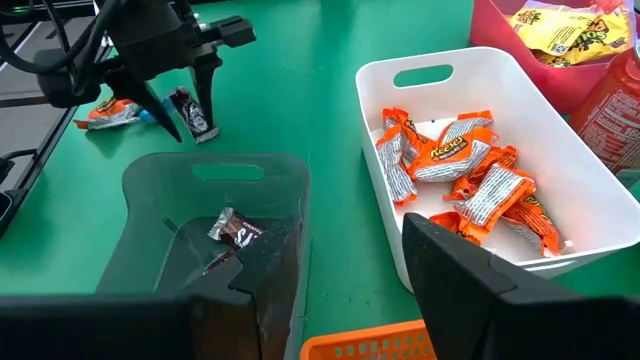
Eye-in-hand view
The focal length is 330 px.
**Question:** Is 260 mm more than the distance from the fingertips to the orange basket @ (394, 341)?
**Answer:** yep

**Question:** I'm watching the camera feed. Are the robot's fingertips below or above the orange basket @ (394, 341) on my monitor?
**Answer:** above

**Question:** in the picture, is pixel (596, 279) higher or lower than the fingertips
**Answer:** lower

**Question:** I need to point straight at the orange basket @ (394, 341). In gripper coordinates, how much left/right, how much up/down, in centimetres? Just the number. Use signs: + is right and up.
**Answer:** 3.3, -9.8

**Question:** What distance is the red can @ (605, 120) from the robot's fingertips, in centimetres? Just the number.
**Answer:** 23.1

